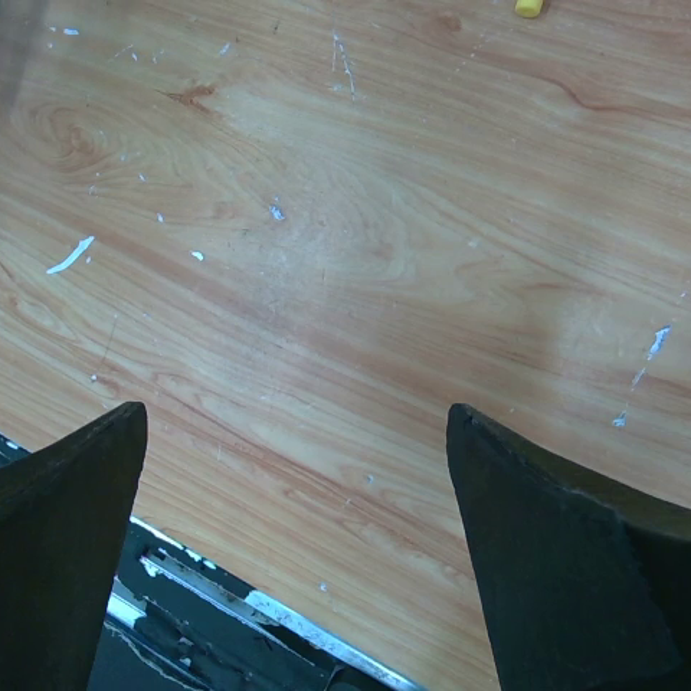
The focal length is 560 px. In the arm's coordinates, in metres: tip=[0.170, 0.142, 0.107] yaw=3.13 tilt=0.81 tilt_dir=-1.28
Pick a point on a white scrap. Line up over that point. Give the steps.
White scrap: at (88, 241)
Where the gripper would land: (352, 366)
Offset right in the picture ~ -0.134 m
Offset up in the picture ~ 0.056 m
Picture right, in the arm's axes = (cos(yaw), sin(yaw)) = (cos(3.13), sin(3.13)) = (-1.000, 0.012)
Picture up, in the arm's axes = (-sin(yaw), cos(yaw)) = (-0.012, -1.000)
Move = offset right * picture right + offset up * picture up = -0.134 * (-1.000, 0.012) + 0.056 * (-0.012, -1.000) = (0.133, -0.058) m
Target = tip + move = (0.170, 0.142) + (0.133, -0.058) = (0.303, 0.084) m
Length of the move = sqrt(0.133**2 + (-0.058)**2) = 0.145 m
Lined up before moving (within 0.02 m)? 0.145 >= 0.02, so no
